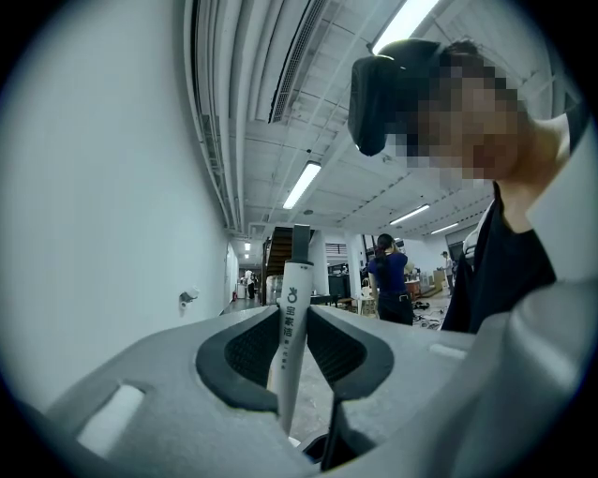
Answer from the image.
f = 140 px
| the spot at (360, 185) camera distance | 2.62 m |
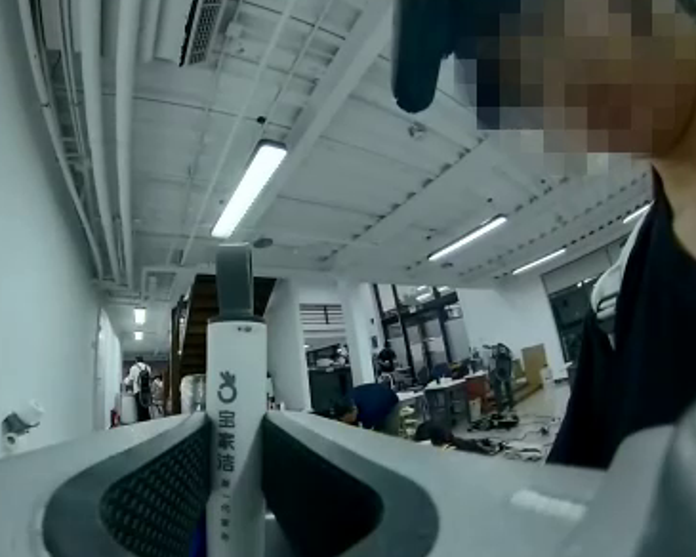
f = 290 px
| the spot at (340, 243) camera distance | 3.98 m |
